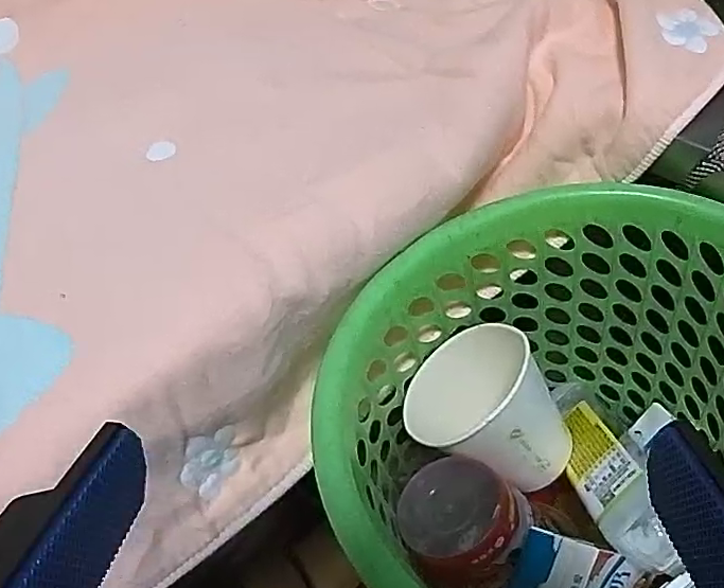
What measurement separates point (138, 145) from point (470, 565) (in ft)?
1.025

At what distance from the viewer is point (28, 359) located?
27.5 centimetres

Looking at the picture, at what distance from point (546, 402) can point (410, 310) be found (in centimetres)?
8.7

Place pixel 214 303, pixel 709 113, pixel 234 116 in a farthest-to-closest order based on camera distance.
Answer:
pixel 234 116 > pixel 709 113 > pixel 214 303

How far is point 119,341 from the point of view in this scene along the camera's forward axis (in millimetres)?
276

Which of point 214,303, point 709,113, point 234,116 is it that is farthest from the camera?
point 234,116

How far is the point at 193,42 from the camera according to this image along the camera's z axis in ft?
1.609

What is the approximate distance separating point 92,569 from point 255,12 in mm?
501

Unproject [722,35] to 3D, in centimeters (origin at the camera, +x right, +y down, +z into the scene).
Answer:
(22.8, -16.1, 34.4)

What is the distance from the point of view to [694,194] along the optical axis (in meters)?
0.329

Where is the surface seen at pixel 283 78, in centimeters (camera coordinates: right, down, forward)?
(-5.3, -14.2, 41.5)

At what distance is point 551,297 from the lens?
38.7 centimetres

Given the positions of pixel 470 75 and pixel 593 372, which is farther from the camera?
pixel 593 372

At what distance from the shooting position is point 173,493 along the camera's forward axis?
0.959 feet

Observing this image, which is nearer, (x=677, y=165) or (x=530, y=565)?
(x=530, y=565)

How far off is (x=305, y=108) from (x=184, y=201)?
0.097 meters

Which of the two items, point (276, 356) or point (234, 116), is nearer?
point (276, 356)

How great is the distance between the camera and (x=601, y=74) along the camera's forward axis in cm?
36.0

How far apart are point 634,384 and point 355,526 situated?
0.867 ft

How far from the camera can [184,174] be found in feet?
1.169

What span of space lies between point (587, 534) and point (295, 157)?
10.25 inches

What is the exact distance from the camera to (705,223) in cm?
32.1

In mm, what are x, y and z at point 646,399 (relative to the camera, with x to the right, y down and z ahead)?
(197, 77, 422)
